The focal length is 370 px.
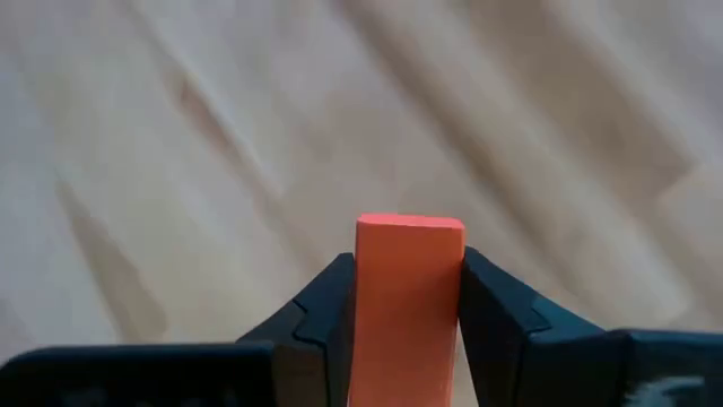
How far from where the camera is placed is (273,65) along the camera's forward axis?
20.6 centimetres

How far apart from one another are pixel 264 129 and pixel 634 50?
195 millimetres

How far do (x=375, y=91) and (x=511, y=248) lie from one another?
0.355 ft

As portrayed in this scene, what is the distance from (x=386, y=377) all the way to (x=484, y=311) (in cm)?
3.5

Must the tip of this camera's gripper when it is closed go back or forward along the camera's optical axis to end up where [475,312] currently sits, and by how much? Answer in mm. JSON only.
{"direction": "back", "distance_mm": 28}

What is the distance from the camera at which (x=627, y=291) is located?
17.6 centimetres

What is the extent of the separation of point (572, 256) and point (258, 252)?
0.16 m

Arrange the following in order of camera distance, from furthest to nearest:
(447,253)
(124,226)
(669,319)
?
(124,226), (669,319), (447,253)

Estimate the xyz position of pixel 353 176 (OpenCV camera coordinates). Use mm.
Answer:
(-8, -15, 197)

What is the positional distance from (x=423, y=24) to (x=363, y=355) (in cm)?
17.1

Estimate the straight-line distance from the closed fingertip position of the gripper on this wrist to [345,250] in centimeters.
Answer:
9.1

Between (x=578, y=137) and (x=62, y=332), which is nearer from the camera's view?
(x=578, y=137)

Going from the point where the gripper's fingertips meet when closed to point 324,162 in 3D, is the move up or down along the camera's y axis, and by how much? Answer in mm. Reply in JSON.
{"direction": "up", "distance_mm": 42}

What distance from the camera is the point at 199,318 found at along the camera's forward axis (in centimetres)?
20.7

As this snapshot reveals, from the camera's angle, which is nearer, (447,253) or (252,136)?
(447,253)

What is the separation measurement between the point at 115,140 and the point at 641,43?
0.965 ft

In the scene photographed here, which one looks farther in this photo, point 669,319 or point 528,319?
point 669,319

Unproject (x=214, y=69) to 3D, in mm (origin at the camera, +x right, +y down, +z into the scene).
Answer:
(-90, -79, 212)

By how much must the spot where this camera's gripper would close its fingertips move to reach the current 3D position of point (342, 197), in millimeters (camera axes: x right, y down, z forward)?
(-24, -23, 89)

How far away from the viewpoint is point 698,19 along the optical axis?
0.18 metres

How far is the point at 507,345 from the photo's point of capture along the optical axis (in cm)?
6.4

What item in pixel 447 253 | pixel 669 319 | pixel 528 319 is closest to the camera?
pixel 528 319

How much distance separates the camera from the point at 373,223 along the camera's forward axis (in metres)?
0.09

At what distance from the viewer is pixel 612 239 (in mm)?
178

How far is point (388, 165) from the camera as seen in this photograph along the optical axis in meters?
0.20

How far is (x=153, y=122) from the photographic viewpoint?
217 mm

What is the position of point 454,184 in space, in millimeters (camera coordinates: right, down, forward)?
(45, -10, 189)
